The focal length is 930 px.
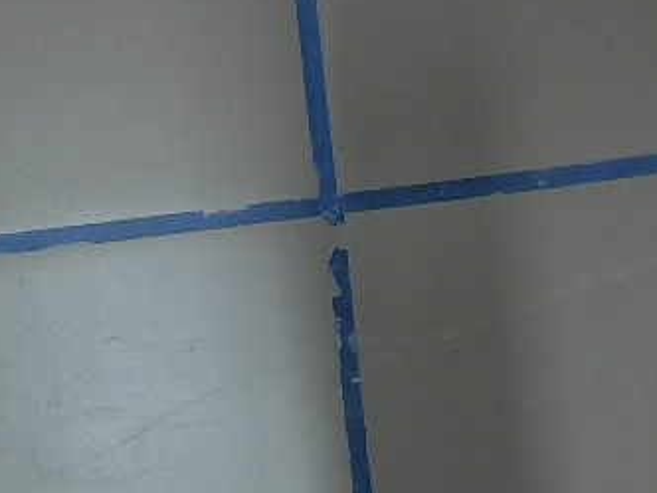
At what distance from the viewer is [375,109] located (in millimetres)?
446

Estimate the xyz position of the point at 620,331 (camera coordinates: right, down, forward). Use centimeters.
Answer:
(14.8, 4.4, 48.4)

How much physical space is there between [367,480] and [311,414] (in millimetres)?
48

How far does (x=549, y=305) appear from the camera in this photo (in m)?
0.478

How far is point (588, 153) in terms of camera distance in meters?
0.459

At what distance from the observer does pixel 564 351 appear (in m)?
0.485

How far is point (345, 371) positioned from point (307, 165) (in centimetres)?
10.7

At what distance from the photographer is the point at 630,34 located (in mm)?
446

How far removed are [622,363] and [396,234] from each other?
0.138 metres

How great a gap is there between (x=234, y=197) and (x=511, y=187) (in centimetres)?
13.5

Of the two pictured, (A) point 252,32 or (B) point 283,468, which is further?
(B) point 283,468

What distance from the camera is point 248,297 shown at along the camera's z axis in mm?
461

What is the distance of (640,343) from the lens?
48.6cm

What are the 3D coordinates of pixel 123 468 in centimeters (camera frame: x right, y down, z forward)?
(-10.7, 11.6, 47.5)

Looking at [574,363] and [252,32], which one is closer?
[252,32]

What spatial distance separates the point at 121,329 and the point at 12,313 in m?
0.055

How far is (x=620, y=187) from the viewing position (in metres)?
0.464

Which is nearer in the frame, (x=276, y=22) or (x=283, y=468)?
(x=276, y=22)

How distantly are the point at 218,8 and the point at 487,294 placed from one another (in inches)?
7.57

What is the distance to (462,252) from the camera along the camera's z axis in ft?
1.531

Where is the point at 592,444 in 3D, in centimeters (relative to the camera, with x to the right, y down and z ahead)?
(13.9, 10.5, 49.9)
